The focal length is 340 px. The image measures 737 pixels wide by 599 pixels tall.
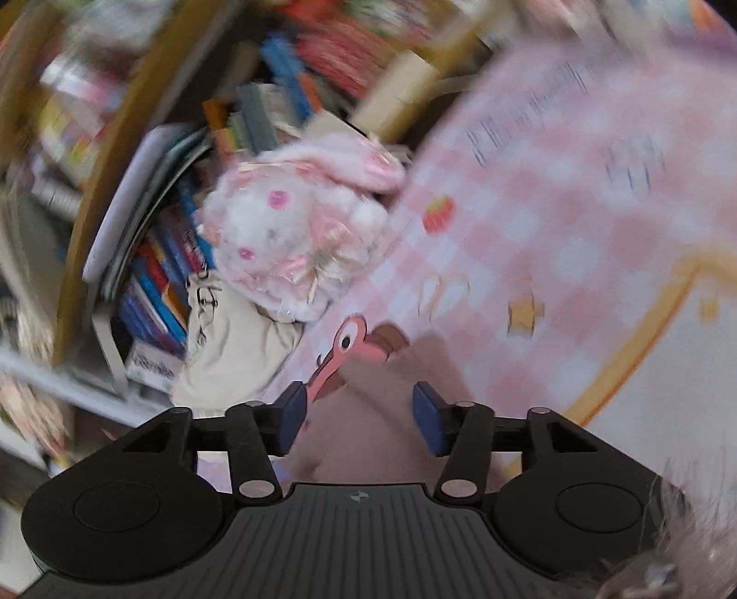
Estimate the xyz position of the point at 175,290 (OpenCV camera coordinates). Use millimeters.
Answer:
(-259, -25, 442)

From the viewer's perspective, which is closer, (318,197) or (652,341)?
(652,341)

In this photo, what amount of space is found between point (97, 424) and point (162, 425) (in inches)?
28.82

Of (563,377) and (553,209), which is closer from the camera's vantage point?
(563,377)

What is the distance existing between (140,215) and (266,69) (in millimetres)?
265

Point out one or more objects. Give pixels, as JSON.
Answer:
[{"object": "pinkish-mauve garment", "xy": [369, 443]}, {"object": "cream garment", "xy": [231, 350]}]

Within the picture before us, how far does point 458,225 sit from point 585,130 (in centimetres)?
14.0

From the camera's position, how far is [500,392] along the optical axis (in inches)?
6.39

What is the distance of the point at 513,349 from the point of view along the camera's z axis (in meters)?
0.170

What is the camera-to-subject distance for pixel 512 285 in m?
0.190

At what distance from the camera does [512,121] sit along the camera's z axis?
10.56 inches

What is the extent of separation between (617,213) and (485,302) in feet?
0.343

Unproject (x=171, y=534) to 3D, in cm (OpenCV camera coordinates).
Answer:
(-2.9, 3.6, 3.9)

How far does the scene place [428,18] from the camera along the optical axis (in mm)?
293

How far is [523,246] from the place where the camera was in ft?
0.651

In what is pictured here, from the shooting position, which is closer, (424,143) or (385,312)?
(385,312)

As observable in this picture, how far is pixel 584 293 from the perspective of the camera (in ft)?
0.509

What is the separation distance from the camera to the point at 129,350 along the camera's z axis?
50.4cm
